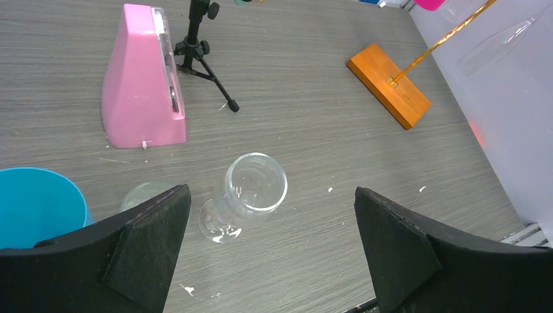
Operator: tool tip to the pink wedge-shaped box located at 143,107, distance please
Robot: 10 in
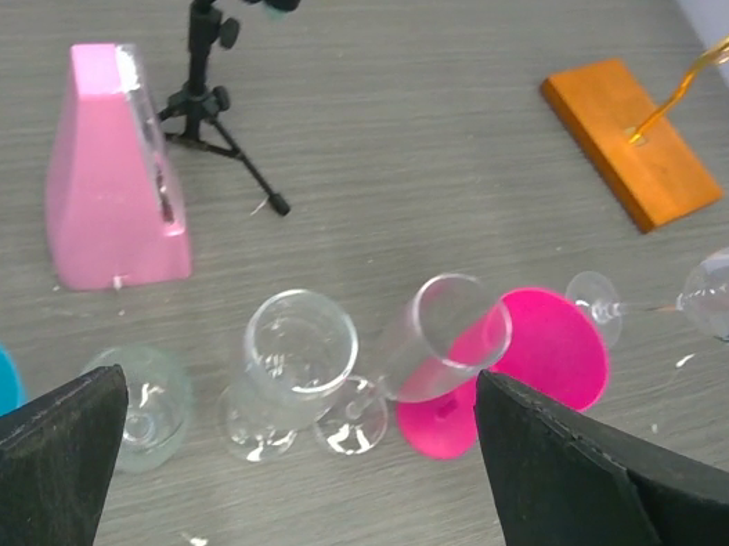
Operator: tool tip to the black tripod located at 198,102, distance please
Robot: 16 in
